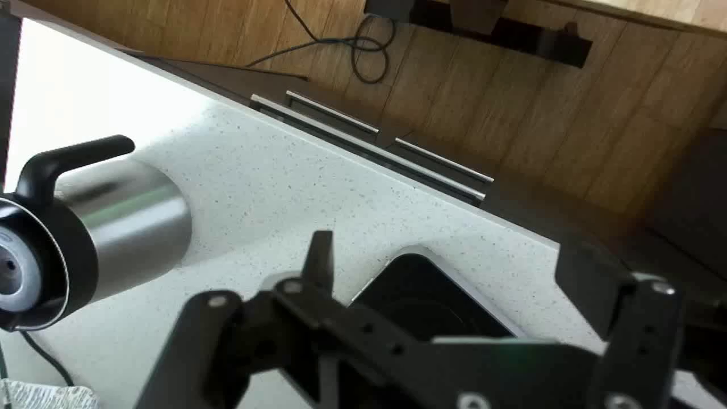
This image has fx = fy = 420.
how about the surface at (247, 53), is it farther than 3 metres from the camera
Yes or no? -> No
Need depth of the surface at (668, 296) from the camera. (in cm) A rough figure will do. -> 11
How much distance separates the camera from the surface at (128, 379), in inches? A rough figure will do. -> 24
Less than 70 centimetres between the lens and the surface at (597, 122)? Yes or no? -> No
